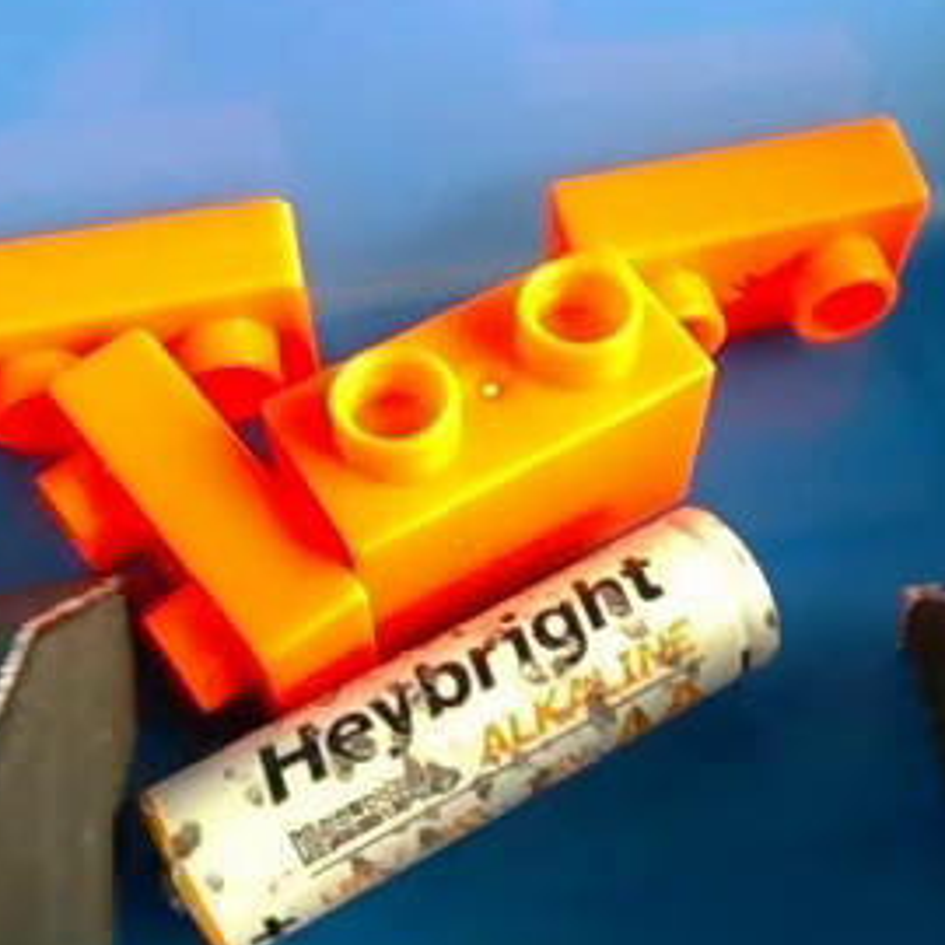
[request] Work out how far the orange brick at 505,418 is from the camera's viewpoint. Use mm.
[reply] 102 mm
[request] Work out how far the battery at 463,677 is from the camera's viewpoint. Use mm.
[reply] 104 mm
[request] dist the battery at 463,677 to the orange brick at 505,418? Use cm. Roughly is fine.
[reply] 2 cm
